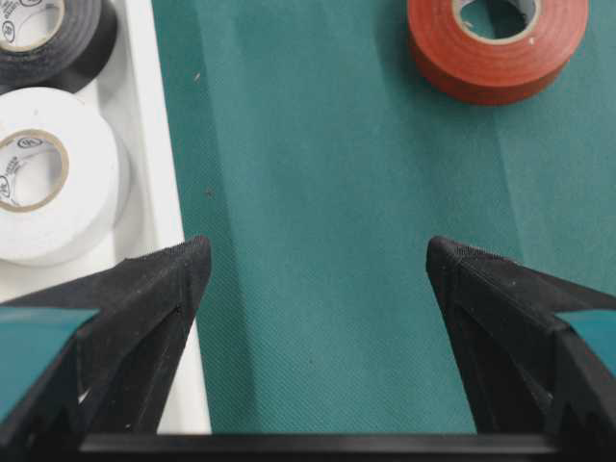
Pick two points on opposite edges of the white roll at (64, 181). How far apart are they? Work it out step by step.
Physical size ~ 7.3 cm
Edge pixels: (64, 91), (64, 261)
Size in the image = 261 - 91 = 170 px
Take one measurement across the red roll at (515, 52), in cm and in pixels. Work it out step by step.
Physical size ~ 6.4 cm
Edge pixels: (412, 52), (574, 52)
Size in the image = 574 - 412 = 162 px
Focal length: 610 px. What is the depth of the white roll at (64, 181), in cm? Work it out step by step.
Depth = focal length * physical size / size in the image = 610 * 7.3 / 170 = 26.2 cm
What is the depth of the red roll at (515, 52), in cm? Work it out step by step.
Depth = focal length * physical size / size in the image = 610 * 6.4 / 162 = 24.1 cm
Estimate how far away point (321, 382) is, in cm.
24.4
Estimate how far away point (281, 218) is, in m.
0.262
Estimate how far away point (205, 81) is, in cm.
28.0
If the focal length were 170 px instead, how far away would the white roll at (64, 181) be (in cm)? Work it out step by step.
Depth = focal length * physical size / size in the image = 170 * 7.3 / 170 = 7.3 cm
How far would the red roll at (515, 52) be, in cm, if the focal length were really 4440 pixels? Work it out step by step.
Depth = focal length * physical size / size in the image = 4440 * 6.4 / 162 = 175.4 cm
